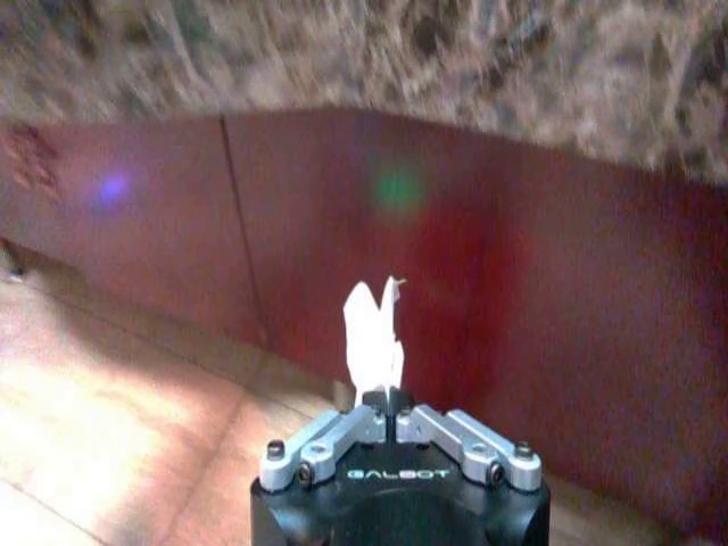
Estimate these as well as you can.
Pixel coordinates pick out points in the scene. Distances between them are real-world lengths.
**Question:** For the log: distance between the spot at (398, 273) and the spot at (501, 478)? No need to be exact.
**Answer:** Roughly 35 cm.

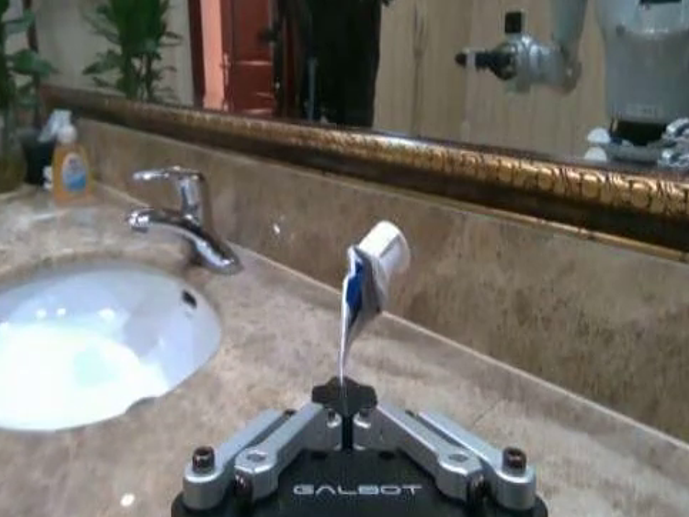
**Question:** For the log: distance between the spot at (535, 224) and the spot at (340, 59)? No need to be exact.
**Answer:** Roughly 143 cm.

